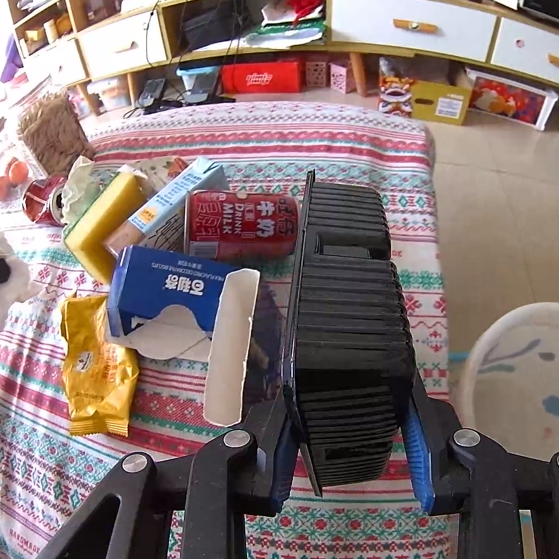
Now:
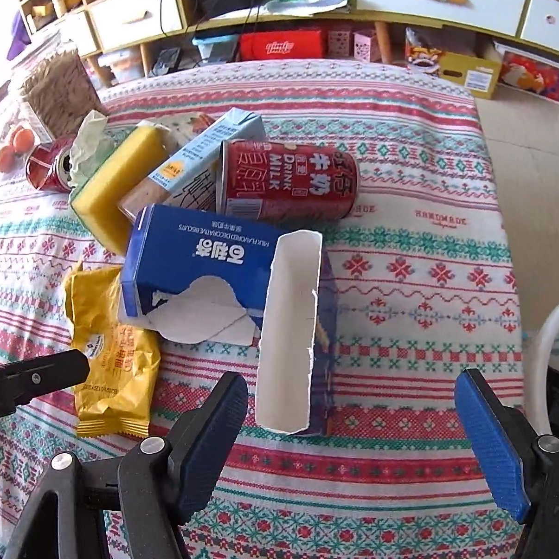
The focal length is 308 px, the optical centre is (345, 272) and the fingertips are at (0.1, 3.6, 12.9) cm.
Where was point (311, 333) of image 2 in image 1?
[245, 351]
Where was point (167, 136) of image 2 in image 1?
[145, 181]
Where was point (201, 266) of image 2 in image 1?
[169, 297]
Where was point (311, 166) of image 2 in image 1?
[258, 213]
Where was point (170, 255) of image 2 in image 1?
[145, 288]
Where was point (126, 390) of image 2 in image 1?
[111, 397]
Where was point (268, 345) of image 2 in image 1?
[215, 362]
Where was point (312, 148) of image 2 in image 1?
[260, 196]
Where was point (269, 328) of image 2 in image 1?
[216, 348]
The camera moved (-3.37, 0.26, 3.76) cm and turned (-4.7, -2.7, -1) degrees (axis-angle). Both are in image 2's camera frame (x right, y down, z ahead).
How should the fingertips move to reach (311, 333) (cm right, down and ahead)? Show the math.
In image 1: (245, 351)
Lens distortion: too large to triangulate
Estimated depth ≈ 12.8 cm
Right of the camera = (x - centre x) * depth / focal length = (311 - 345) * 12.8 / 308 = -1.4 cm
Down from the camera = (y - centre y) * depth / focal length = (333 - 272) * 12.8 / 308 = 2.5 cm
Offset = (right, down, depth) - fingertips = (-1.4, 2.5, 12.8) - (0.1, 3.6, 12.9) = (-1.5, -1.1, -0.1) cm
Between the fingers? maybe
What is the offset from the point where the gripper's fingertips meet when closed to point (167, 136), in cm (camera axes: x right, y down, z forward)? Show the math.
In image 1: (145, 181)
Lens distortion: too large to triangulate
Estimated depth ≈ 20.3 cm
Right of the camera ≈ -14.6 cm
Down from the camera ≈ -11.1 cm
Offset = (right, down, depth) - fingertips = (-14.6, -11.1, 20.3) - (0.1, 3.6, 12.9) = (-14.7, -14.7, 7.4) cm
Between the fingers? no
